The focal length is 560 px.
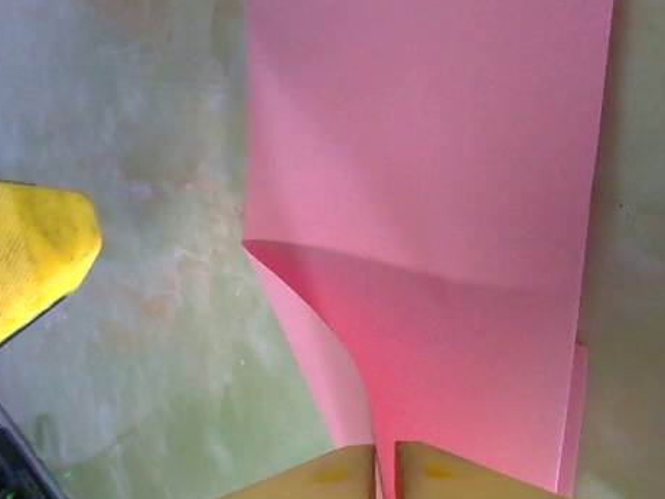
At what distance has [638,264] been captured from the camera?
0.275 feet

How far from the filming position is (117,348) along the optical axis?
24.8cm

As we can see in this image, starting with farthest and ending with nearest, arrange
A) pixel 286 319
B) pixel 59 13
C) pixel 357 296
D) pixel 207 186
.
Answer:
pixel 59 13
pixel 207 186
pixel 286 319
pixel 357 296

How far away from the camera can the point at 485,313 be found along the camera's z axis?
10.5cm

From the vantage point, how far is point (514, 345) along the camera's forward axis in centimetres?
10.1

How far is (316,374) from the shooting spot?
14.7cm

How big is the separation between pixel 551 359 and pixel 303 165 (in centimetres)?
7.5

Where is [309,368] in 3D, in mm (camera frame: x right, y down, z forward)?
(-6, 31, 149)

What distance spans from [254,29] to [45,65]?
0.559ft

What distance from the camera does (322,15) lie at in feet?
0.422

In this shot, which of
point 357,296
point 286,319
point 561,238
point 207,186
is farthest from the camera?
point 207,186

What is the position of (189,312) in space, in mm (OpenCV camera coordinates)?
(-48, 21, 195)

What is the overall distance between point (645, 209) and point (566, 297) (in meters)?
0.020

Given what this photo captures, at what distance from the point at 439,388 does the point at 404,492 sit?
1.75 inches

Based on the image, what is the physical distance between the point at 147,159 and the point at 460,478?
0.165 m

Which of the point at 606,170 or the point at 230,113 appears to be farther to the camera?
the point at 230,113

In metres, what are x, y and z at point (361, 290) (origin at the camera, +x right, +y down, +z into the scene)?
(0.007, 0.009, 0.130)

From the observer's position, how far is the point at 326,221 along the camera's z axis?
136mm

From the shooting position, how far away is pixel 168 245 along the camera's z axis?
20.1 centimetres

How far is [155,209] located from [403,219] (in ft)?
0.384

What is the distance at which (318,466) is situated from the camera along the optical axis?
0.269 ft

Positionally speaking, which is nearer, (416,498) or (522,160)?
(416,498)

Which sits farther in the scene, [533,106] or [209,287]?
[209,287]
